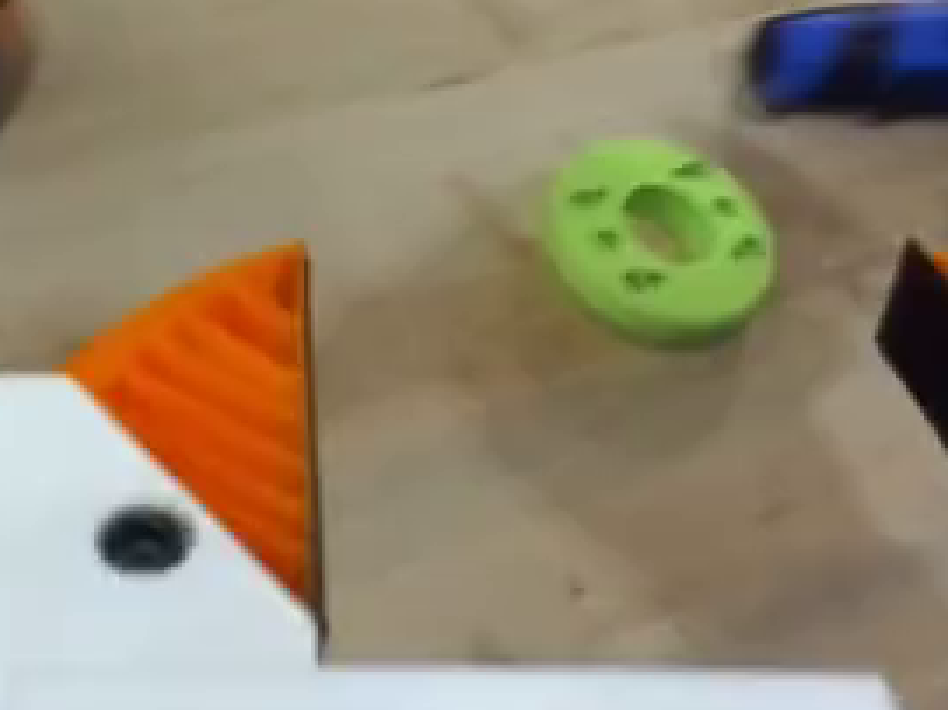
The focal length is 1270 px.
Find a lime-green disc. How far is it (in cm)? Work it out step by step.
Pixel: (655, 229)
Opposite edges: (547, 241), (771, 241)
Size in the image = 771 - 547 = 224 px
Real size ~ 9.2 cm
Depth = focal length * real size / size in the image = 1270 * 9.2 / 224 = 52.2 cm
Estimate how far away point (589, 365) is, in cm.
47.6
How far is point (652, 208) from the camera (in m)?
0.514
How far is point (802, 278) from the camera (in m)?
0.523
